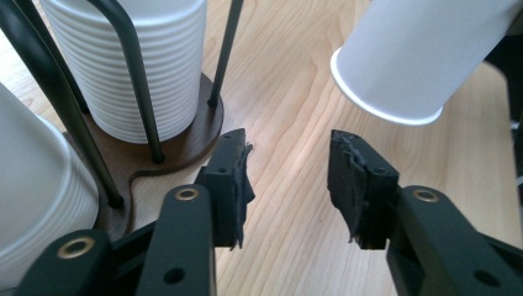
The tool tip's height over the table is 4in.
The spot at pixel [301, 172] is 0in above the table.
